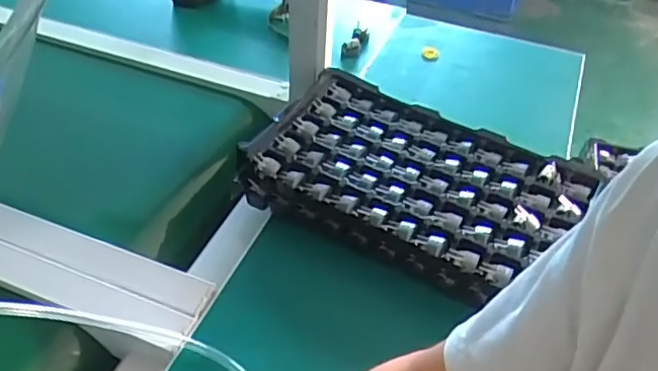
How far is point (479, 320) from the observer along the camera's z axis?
1.208 ft

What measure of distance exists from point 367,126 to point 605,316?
43.4 centimetres

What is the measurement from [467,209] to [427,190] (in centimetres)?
4.6

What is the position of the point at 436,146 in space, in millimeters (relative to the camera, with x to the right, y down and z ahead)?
(122, -44, 664)

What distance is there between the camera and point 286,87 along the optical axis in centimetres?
82.1

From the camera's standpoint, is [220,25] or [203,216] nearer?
[203,216]

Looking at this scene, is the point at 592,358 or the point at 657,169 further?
the point at 592,358

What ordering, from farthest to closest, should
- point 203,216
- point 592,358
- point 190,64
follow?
point 190,64, point 203,216, point 592,358

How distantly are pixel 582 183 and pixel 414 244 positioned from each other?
204mm

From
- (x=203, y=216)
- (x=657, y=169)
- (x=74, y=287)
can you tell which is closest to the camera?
(x=657, y=169)

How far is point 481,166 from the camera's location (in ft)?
2.112

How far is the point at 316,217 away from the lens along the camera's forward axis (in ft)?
2.015

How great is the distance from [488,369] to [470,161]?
0.332m

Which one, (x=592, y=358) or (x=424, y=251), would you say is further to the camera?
(x=424, y=251)

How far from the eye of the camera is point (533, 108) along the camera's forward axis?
3.714ft

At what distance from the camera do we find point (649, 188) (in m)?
0.264

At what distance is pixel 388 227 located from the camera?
58.0cm

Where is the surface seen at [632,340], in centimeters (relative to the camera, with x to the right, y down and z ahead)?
(14.0, 7.1, 27.0)

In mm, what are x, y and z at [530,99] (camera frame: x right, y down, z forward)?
(383, -162, 1108)

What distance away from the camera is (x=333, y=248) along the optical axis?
2.016ft

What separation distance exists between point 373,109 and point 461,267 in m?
0.240

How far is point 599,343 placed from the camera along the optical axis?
28.9 cm

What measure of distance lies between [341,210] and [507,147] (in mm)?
210
